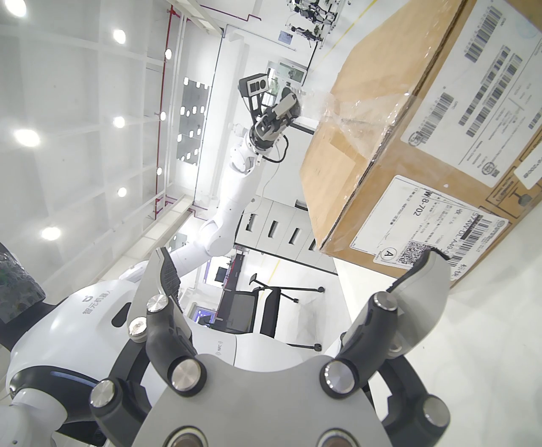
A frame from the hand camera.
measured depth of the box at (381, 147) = 15 centimetres
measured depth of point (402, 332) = 7 centimetres
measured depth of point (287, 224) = 107 centimetres
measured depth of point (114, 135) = 380 centimetres
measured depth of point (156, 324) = 8 centimetres
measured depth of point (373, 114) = 18 centimetres
